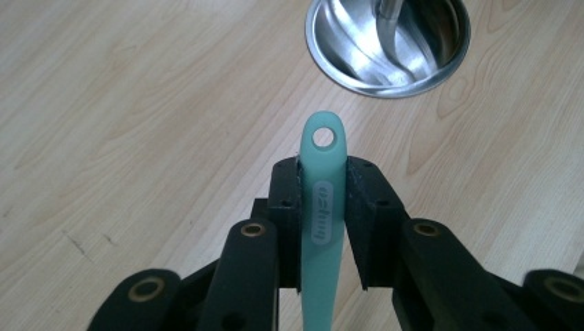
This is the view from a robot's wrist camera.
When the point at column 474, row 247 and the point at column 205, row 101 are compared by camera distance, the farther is the point at column 205, row 101.
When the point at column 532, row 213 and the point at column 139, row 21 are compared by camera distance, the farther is the point at column 139, row 21.
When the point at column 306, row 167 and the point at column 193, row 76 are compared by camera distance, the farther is the point at column 193, row 76.
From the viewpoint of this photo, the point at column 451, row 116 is 245 mm away.
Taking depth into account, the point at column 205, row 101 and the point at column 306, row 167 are 194 mm apart.
